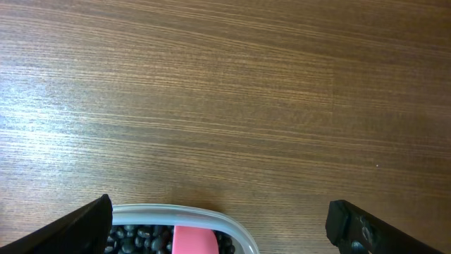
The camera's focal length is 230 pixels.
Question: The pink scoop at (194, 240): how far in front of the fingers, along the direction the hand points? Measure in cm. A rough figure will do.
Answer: Around 5 cm to go.

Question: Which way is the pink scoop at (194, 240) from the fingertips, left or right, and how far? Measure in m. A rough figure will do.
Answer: 0.02 m left, approximately.

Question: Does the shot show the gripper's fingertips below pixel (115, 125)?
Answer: Yes.

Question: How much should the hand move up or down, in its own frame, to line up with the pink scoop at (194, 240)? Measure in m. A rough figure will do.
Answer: Move 0.08 m down.

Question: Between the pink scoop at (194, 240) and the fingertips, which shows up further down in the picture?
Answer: In the picture, the pink scoop at (194, 240) appears further down.

